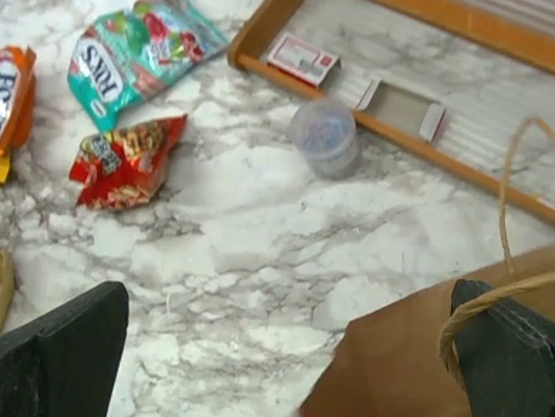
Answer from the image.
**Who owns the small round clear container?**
The photo can't tell us who owns it.

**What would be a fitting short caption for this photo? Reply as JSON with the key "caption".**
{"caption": "Snack packets, a small clear tub and a paper bag on a marbled surface"}

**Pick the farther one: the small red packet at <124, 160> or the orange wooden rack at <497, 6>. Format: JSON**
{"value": "small red packet"}

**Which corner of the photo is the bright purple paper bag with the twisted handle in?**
The paper bag with the twisted handle is brown, not purple, and it's in the bottom right corner.

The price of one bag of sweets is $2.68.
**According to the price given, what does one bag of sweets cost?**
$2.68

